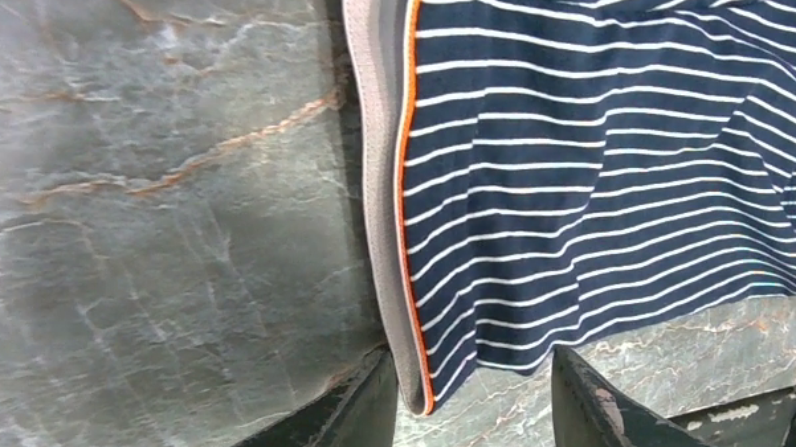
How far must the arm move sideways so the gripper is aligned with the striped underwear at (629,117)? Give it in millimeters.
48 to the right

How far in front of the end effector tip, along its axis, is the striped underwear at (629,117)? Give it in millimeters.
68

